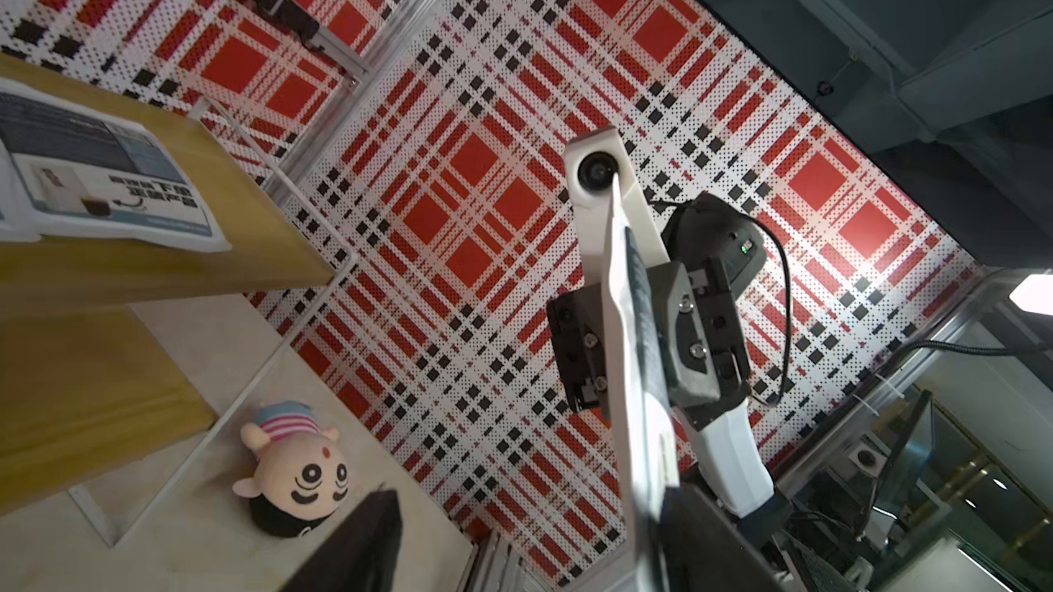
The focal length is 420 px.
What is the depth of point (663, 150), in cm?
75.0
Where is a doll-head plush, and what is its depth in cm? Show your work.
Pixel: (296, 488)
Endpoints: (245, 425), (332, 512)
Apparent size = sqrt((332 - 245)**2 + (512 - 425)**2) = 123 px
True size ~ 15.1 cm
Distance = focal length * true size / apparent size = 420 * 15.1 / 123 = 51.6 cm
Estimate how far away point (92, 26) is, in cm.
45.5
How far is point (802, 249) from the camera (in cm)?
72.7
